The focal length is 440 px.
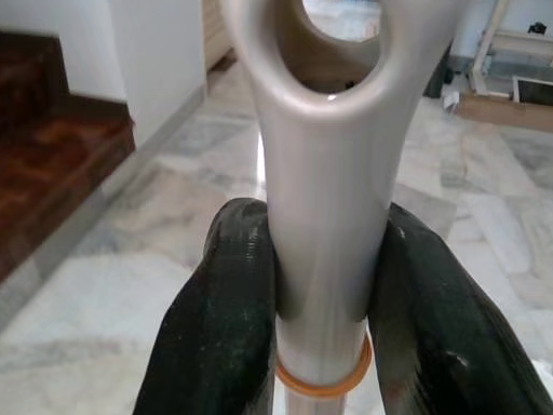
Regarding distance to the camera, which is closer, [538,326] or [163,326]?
[163,326]

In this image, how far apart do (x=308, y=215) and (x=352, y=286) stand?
0.070 ft

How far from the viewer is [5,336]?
0.921 m

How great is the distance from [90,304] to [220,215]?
0.991 meters

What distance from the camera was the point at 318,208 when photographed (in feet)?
0.226

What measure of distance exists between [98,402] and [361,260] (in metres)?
0.899

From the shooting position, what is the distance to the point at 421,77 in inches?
2.51

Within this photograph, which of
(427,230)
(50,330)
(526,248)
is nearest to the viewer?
(427,230)

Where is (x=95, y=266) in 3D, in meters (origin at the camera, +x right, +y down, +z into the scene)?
(-0.433, 0.141, 1.076)

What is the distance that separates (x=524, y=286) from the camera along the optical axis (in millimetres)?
1076

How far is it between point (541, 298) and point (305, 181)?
3.904 feet

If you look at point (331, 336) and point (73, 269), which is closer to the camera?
point (331, 336)

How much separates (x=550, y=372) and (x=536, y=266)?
1.147ft

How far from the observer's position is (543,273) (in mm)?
1117

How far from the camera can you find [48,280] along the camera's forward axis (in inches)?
40.58

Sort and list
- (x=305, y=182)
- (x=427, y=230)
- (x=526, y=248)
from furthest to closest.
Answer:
1. (x=526, y=248)
2. (x=427, y=230)
3. (x=305, y=182)

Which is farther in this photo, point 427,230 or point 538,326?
point 538,326

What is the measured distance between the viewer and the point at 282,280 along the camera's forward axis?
0.074m

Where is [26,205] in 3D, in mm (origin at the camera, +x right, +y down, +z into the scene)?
(-538, -4, 965)

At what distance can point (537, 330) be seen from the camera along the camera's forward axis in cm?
97.7

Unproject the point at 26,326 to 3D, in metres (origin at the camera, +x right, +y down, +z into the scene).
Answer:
(-0.519, 0.248, 0.939)

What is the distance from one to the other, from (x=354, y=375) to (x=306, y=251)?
5.4cm

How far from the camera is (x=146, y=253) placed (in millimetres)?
1117
